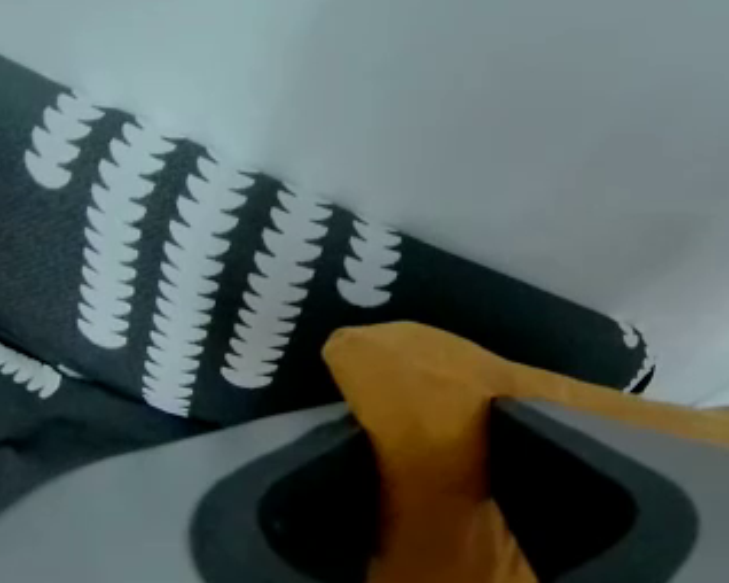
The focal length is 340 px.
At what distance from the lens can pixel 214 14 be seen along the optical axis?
0.179 metres

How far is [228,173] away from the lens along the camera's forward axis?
252 mm

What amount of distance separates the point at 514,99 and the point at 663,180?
0.590ft

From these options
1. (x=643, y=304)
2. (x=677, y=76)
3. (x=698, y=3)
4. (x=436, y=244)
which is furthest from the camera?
(x=643, y=304)

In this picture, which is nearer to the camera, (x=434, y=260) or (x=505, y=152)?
(x=505, y=152)

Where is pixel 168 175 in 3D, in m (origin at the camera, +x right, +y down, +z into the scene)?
(-0.147, -0.080, 0.237)

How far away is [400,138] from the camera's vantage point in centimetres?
24.2

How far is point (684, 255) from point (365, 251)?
38.7 cm

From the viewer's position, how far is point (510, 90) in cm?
19.9

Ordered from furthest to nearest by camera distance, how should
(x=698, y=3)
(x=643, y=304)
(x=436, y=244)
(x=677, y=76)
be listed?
(x=643, y=304) → (x=436, y=244) → (x=677, y=76) → (x=698, y=3)

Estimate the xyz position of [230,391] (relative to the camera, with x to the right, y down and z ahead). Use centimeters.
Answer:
(-12.8, 9.6, 33.2)

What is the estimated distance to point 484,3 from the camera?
0.156 metres

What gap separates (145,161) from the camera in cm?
23.3

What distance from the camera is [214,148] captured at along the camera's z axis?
0.260 metres

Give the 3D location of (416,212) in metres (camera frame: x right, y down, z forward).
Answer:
(0.045, -0.070, 0.298)

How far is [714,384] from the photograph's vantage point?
0.701 meters

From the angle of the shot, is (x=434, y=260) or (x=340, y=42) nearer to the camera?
(x=340, y=42)

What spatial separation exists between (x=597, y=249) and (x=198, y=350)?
1.323ft

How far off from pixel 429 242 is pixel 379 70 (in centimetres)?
16.8

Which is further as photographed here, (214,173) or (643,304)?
(643,304)

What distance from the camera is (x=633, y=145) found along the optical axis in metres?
0.215

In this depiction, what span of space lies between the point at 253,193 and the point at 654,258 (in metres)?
0.431

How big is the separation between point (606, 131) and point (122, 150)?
37.3cm
